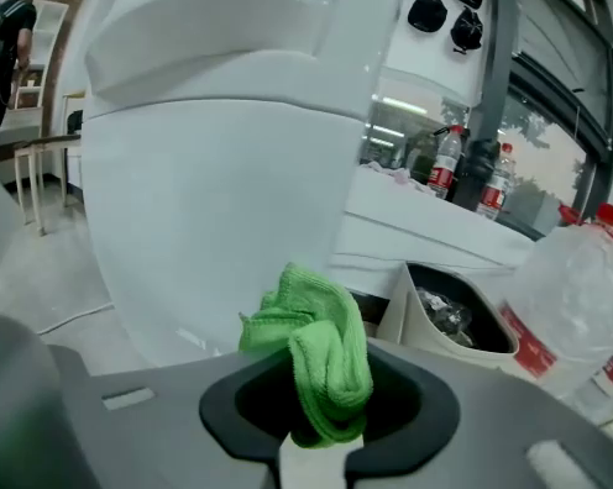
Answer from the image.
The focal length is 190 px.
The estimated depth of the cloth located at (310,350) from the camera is 8.2 centimetres.
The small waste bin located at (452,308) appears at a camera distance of 33.2 centimetres.
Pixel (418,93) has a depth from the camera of 53.1 centimetres.
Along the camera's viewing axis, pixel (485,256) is 34.4 centimetres out.
